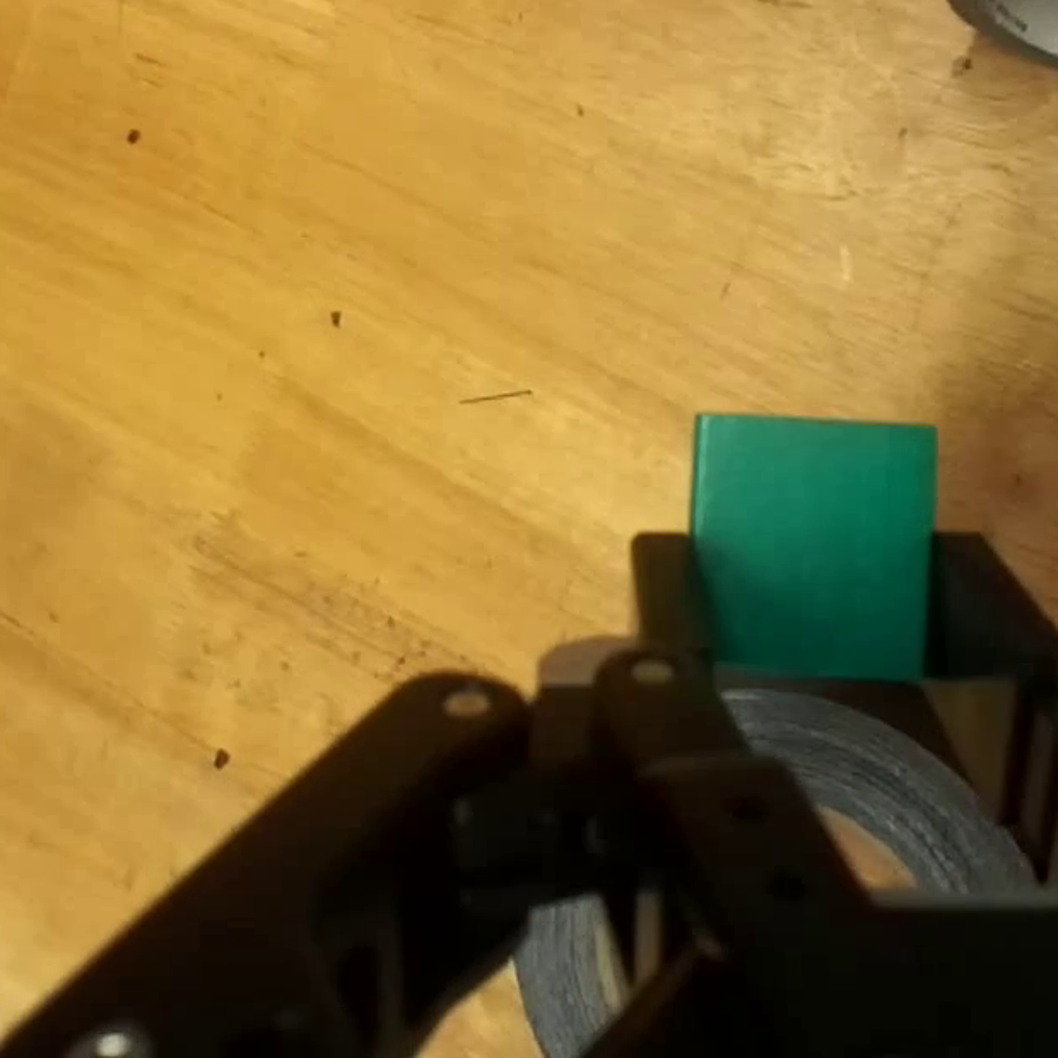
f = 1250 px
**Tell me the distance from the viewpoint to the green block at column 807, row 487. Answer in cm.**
16.6 cm, roughly.

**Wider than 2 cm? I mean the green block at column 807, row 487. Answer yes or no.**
yes

